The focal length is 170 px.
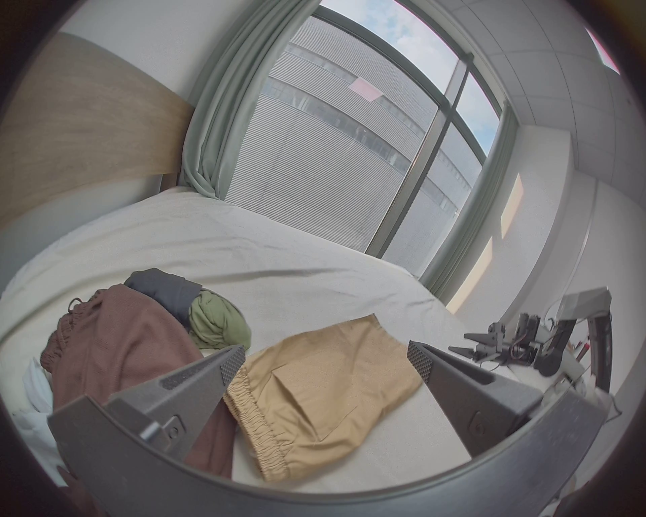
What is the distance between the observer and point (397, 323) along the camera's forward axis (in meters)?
0.599

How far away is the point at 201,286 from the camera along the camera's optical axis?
0.306 m

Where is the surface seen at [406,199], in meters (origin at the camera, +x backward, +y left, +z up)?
(-1.336, -0.706, 0.493)

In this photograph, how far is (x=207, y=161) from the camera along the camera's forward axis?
797mm

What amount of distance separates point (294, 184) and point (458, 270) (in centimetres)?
202.4

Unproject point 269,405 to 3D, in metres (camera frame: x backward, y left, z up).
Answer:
(-0.176, 0.068, -0.187)

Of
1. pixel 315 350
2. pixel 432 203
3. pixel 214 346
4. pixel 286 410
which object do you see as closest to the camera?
pixel 286 410

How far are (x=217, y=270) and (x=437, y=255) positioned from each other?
196.6 cm

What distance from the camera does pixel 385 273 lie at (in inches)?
45.11

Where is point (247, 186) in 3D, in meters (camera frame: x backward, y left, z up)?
(-1.058, 0.500, 0.481)

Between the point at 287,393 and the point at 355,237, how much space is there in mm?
1381

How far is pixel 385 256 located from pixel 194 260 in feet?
4.830

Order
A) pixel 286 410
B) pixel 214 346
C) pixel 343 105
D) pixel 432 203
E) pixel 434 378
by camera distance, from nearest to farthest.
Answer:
pixel 434 378, pixel 286 410, pixel 214 346, pixel 343 105, pixel 432 203

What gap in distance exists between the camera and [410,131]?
1155 millimetres

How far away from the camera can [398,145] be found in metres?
1.194

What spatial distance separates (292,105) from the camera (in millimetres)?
893

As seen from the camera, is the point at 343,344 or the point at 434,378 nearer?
the point at 434,378

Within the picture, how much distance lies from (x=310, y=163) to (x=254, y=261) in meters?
0.875

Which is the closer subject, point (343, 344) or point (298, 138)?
point (343, 344)

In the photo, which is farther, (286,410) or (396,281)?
(396,281)

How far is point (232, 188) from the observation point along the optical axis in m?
1.033

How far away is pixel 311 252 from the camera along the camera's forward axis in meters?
0.875

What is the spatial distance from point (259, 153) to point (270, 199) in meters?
0.318
